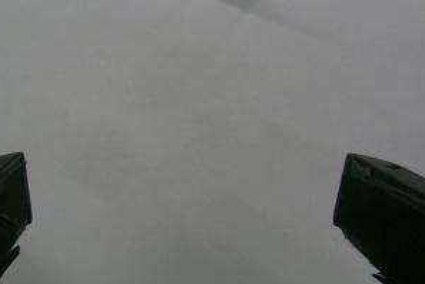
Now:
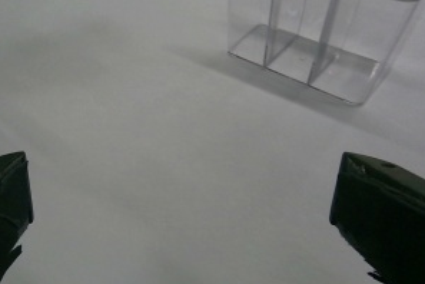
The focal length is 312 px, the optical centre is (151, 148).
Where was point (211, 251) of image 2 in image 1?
[109, 144]
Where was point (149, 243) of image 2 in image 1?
[46, 143]
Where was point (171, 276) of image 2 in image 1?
[69, 172]
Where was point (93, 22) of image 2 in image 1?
out of view
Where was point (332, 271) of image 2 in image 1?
[225, 150]
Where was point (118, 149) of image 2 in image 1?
[11, 52]
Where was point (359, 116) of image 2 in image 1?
[262, 4]
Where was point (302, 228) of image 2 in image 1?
[200, 114]
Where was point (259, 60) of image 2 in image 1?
out of view
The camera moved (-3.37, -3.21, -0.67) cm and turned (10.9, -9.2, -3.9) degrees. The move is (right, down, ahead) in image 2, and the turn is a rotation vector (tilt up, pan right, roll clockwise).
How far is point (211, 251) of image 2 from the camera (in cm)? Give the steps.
Match in image 1: (109, 144)
Lens distortion: small
With the camera's turn undone = (109, 144) rotated by (-10.9, 9.2, 3.9) degrees = (158, 203)
Disparity in x = 158 - 211 = -53 px
Pixels from centre = 158 - 151 = 7 px
Depth = (focal length * move right - pixels from centre * move ahead) / disparity = (312 * (-3.37) - 7 * (-0.67)) / (-53) = (-1051.44 - (-4.69)) / (-53) = -1046.75 / (-53) = 19.8 cm
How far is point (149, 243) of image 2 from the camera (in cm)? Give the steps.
Match in image 1: (46, 143)
Lens distortion: small
With the camera's turn undone = (46, 143) rotated by (-10.9, 9.2, 3.9) degrees = (97, 197)
Disparity in x = 97 - 149 = -52 px
Pixels from centre = 97 - 151 = -54 px
Depth = (focal length * move right - pixels from centre * move ahead) / disparity = (312 * (-3.37) - (-54) * (-0.67)) / (-52) = (-1051.44 - 36.18) / (-52) = -1087.62 / (-52) = 20.9 cm
